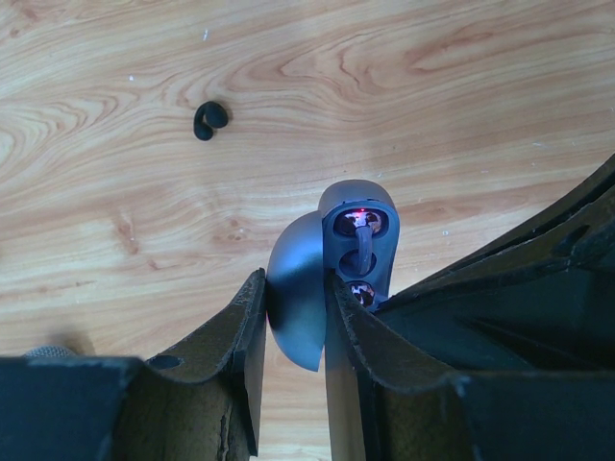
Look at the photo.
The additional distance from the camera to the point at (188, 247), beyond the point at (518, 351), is 20.8 centimetres.
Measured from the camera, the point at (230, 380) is 6.6 centimetres away.
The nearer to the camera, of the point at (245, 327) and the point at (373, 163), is the point at (245, 327).
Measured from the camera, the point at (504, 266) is 10.1 centimetres away.
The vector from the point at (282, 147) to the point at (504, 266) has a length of 20.4 centimetres.
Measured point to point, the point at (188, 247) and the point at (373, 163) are 15.0 centimetres apart.
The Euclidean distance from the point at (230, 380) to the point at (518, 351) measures 7.7 centimetres.
